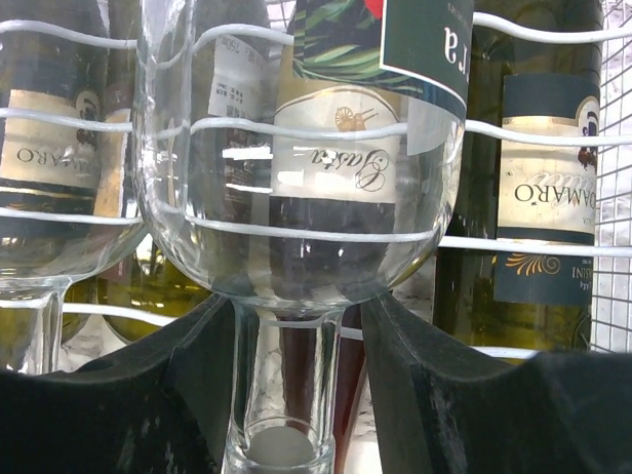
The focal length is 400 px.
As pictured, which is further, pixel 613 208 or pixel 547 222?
pixel 613 208

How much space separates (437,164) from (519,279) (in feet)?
0.325

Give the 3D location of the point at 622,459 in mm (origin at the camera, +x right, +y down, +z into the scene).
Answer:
(22, 16, 29)

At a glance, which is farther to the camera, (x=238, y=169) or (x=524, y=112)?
(x=524, y=112)

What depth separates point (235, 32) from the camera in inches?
3.37

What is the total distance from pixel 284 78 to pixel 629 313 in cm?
26.1

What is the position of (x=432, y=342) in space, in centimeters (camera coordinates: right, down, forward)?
(2.5, 2.3, 8.6)

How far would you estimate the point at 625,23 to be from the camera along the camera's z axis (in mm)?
250

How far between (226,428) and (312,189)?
0.073 metres

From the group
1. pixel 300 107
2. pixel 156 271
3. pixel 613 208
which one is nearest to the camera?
pixel 300 107

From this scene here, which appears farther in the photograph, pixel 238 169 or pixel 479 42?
pixel 479 42

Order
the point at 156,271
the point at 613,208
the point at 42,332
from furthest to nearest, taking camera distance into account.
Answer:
the point at 613,208 → the point at 156,271 → the point at 42,332

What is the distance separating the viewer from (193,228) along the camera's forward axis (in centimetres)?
9.9

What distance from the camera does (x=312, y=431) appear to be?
4.50 inches

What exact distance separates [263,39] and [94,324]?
0.267 m

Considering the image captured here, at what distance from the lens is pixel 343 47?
0.082 m

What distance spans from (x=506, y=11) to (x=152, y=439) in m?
0.212

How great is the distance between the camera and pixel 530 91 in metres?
0.175

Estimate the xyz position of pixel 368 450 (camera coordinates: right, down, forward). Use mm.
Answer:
(34, 136, 254)

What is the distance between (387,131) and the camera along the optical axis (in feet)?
0.293

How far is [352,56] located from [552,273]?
139 mm

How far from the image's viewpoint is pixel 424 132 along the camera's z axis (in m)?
0.093

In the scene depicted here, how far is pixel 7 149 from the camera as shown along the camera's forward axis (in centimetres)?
19.5
